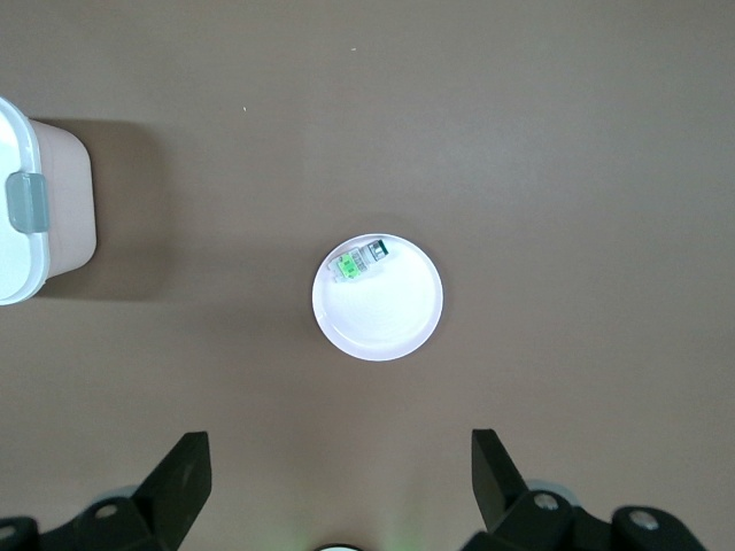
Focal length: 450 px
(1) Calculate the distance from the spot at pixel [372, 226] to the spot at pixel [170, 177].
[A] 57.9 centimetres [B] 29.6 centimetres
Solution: [B] 29.6 centimetres
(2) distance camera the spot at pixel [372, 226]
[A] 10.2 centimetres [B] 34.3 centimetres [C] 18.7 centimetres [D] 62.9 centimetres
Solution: [D] 62.9 centimetres
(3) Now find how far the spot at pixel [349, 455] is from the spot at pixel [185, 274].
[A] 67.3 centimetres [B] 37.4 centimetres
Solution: [B] 37.4 centimetres
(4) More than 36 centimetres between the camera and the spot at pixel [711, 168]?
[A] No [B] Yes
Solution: [B] Yes
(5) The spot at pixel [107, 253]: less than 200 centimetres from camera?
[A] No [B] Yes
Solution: [B] Yes
